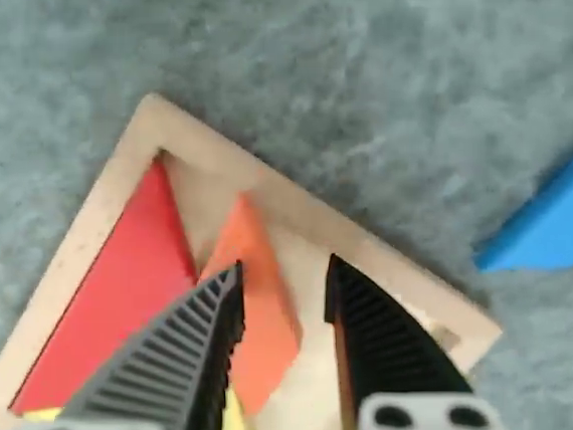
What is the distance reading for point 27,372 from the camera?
5.50 inches

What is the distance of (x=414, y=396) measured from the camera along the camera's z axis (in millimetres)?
77

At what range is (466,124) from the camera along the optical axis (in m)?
0.12

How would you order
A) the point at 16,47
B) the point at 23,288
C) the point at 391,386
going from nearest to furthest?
the point at 391,386
the point at 16,47
the point at 23,288

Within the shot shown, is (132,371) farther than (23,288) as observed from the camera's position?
No

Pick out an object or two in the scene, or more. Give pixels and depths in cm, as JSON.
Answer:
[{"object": "square wooden tray", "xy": [307, 209], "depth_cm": 12.4}, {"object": "red triangle", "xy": [117, 294], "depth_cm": 13.1}]

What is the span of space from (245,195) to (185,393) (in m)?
0.06

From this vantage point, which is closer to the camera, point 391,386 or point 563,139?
point 391,386

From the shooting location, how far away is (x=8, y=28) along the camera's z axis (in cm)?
11.7

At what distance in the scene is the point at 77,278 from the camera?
0.13 m

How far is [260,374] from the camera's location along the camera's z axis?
14.1 cm

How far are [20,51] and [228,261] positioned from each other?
0.08m

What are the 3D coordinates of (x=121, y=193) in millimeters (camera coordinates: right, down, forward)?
(-44, -6, 122)

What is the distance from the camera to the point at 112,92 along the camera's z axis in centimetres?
12.2

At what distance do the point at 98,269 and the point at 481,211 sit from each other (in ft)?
0.36

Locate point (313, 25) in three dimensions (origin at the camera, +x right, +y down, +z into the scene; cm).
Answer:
(0.7, -4.8, 11.6)

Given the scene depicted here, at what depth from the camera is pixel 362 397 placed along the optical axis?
81mm

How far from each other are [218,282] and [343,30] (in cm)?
7.2
